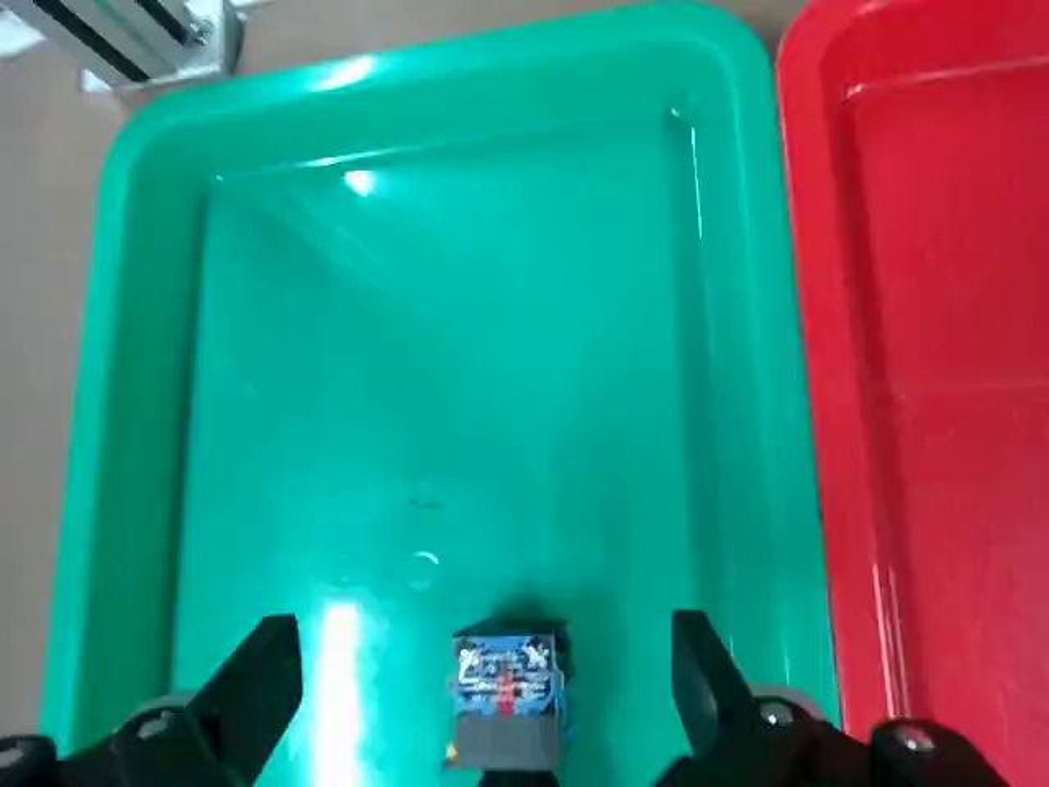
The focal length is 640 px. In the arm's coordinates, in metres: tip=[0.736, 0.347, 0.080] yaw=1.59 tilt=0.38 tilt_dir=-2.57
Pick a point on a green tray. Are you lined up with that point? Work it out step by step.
Green tray: at (197, 425)
Going straight down, the gripper lands at: (544, 592)
Error right in the picture: about -0.145 m
Error up in the picture: about 0.064 m
Picture right, in the arm's axes = (cos(yaw), sin(yaw)) = (cos(1.59), sin(1.59)) = (-0.019, 1.000)
Picture up, in the arm's axes = (-sin(yaw), cos(yaw)) = (-1.000, -0.019)
Move = error right * picture right + error up * picture up = -0.145 * (-0.019, 1.000) + 0.064 * (-1.000, -0.019) = (-0.061, -0.146) m
Target = tip + move = (0.736, 0.347) + (-0.061, -0.146) = (0.675, 0.201) m
Length of the move = sqrt((-0.061)^2 + (-0.146)^2) = 0.158 m
Lined up (within 0.02 m)? 0.158 >= 0.02, so no
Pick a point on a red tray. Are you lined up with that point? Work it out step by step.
Red tray: at (935, 328)
Going straight down, the gripper lands at: (544, 592)
Error right in the picture: about 0.134 m
Error up in the picture: about 0.086 m
Picture right, in the arm's axes = (cos(yaw), sin(yaw)) = (cos(1.59), sin(1.59)) = (-0.019, 1.000)
Picture up, in the arm's axes = (-sin(yaw), cos(yaw)) = (-1.000, -0.019)
Move = error right * picture right + error up * picture up = 0.134 * (-0.019, 1.000) + 0.086 * (-1.000, -0.019) = (-0.089, 0.132) m
Target = tip + move = (0.736, 0.347) + (-0.089, 0.132) = (0.647, 0.479) m
Length of the move = sqrt((-0.089)^2 + 0.132^2) = 0.159 m
Lined up (within 0.02 m)? 0.159 >= 0.02, so no
